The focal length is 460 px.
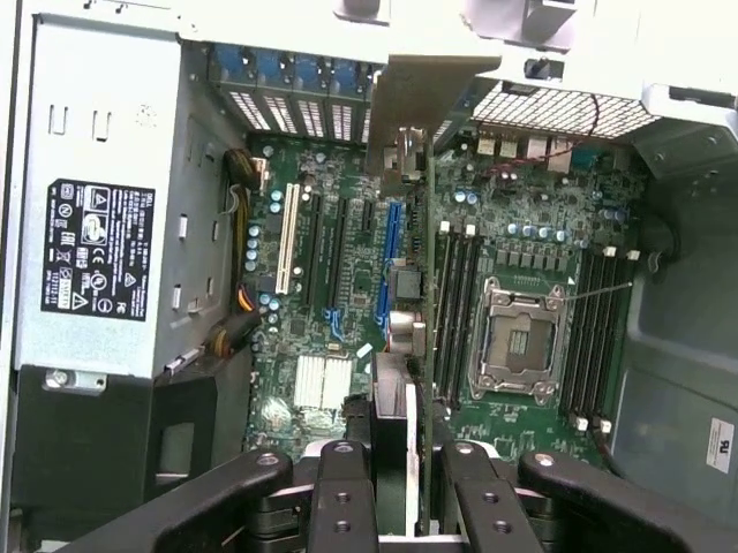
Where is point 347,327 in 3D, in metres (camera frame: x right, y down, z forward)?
(-0.016, 0.037, 0.370)

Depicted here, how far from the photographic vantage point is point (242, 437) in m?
0.35

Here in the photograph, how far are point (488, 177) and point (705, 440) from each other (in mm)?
235

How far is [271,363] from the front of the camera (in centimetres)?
36.9

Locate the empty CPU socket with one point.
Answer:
(519, 338)

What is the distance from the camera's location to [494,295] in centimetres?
37.1

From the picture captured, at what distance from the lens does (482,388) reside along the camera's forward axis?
37.8cm

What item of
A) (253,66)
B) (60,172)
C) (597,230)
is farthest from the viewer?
(597,230)

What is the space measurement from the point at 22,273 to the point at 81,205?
43 mm

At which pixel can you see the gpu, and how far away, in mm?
(397, 444), 117 mm

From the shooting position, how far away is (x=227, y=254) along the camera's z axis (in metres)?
0.34

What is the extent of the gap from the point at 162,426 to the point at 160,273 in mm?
78

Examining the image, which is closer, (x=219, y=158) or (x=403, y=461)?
(x=403, y=461)

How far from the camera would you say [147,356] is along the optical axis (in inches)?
8.76

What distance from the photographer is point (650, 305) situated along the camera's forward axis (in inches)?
14.22

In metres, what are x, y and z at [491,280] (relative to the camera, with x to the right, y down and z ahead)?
(0.102, -0.001, 0.373)

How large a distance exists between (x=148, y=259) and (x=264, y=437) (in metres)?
0.21

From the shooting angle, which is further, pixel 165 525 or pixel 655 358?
pixel 655 358

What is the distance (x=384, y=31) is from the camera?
0.21 metres
